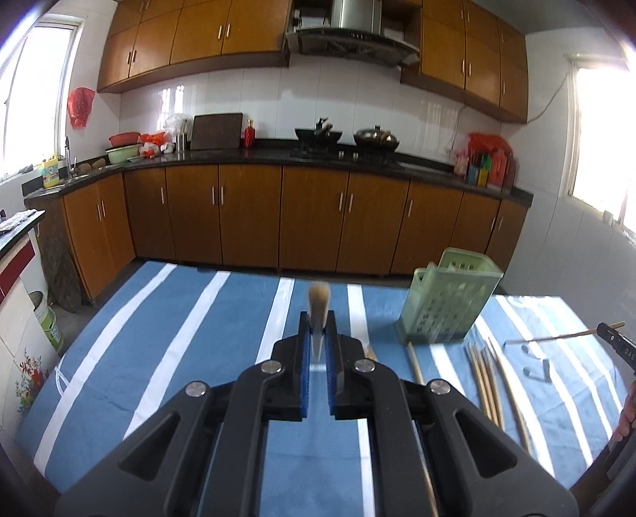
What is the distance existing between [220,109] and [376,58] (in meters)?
1.24

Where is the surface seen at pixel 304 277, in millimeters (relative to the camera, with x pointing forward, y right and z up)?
(1622, -84, -119)

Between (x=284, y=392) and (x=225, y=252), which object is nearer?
(x=284, y=392)

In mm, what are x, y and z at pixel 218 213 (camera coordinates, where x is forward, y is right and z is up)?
(1372, -597, 280)

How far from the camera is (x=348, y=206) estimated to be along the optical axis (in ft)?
4.56

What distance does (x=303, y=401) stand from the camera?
6.6cm

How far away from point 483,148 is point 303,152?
148.3 cm

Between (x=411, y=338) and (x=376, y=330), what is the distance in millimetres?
58

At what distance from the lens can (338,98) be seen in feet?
5.07

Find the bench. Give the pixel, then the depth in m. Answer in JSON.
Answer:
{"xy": [179, 358], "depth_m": 0.273}

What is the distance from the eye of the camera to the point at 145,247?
4.778 ft

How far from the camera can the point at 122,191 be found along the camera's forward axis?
122.6 centimetres

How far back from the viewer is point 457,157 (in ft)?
5.56

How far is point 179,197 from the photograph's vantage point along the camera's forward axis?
4.282 feet

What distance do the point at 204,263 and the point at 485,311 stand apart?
5.273 ft

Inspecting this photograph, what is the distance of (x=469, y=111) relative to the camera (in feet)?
5.06

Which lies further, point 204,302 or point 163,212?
point 163,212

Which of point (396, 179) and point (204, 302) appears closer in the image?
point (204, 302)
